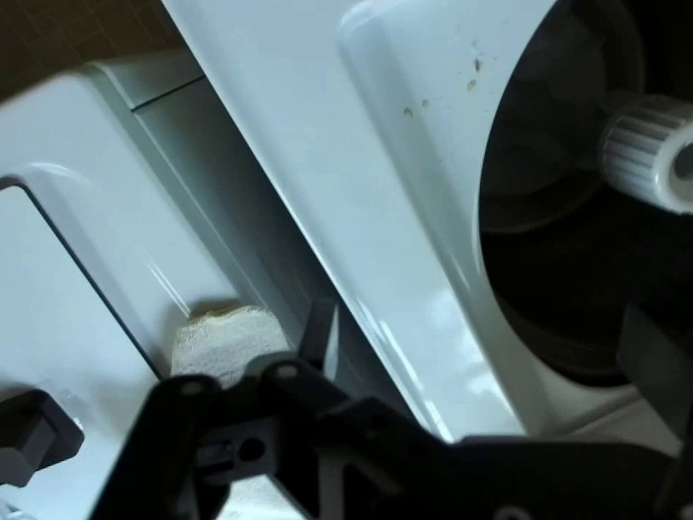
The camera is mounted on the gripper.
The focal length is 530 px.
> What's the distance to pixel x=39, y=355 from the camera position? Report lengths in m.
0.398
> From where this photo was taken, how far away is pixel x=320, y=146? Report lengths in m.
0.359
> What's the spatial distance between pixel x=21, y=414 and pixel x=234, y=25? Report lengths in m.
0.314
